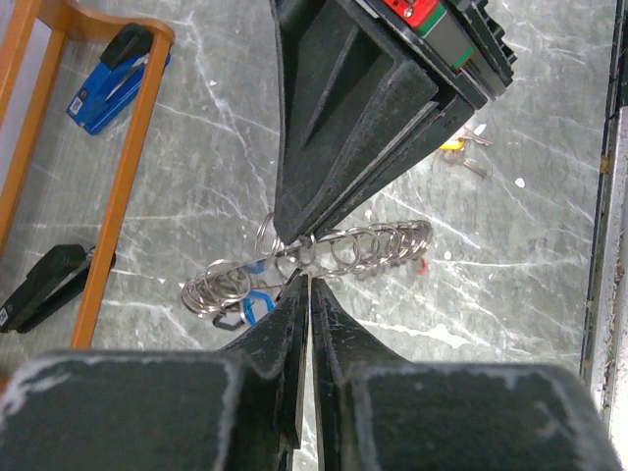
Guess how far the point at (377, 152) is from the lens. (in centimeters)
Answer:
The point at (377, 152) sits about 12.6 cm away.
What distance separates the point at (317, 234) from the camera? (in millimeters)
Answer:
The camera is 151 mm from the point at (317, 234).
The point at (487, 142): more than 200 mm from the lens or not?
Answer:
yes
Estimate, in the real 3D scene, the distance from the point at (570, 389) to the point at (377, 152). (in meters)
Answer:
It's about 0.102 m.
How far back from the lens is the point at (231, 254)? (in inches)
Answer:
The camera is 17.8 in from the point at (231, 254).
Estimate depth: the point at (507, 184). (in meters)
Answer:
Maybe 0.400 m.
